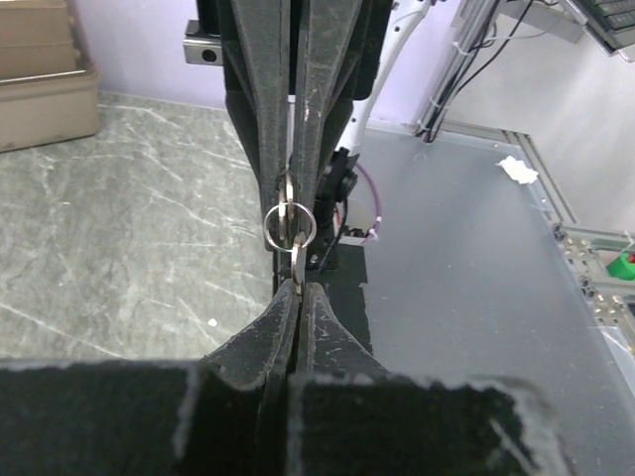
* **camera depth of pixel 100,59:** 29.1 inches.
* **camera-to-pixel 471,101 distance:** 37.9 inches.
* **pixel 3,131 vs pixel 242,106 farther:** Pixel 3,131.
